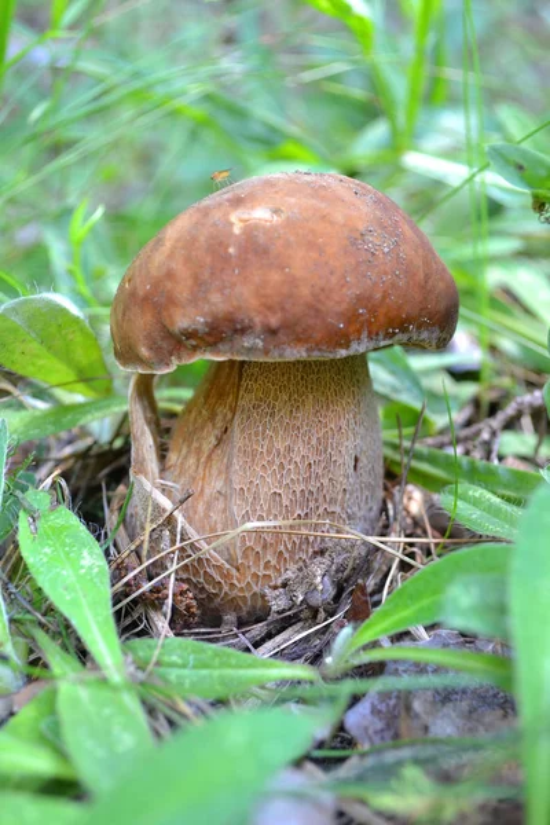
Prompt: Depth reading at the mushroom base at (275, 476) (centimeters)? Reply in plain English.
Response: From the lens, the mushroom base at (275, 476) is about 28 cm away.

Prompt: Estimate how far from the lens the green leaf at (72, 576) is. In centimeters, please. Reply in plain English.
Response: The green leaf at (72, 576) appears at a camera distance of 23 cm.

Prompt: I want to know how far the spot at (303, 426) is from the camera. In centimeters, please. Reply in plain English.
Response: The range from the camera to the spot at (303, 426) is 28 cm.

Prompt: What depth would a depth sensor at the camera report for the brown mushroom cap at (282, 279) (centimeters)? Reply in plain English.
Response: The camera sees the brown mushroom cap at (282, 279) at a depth of 24 cm.

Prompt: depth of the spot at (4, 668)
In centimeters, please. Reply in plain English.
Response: The image puts the spot at (4, 668) at a depth of 21 cm.

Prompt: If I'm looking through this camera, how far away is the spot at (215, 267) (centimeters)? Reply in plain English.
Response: The distance from the camera to the spot at (215, 267) is 24 cm.

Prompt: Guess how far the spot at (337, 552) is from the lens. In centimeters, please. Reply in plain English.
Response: In camera coordinates, the spot at (337, 552) has a depth of 28 cm.

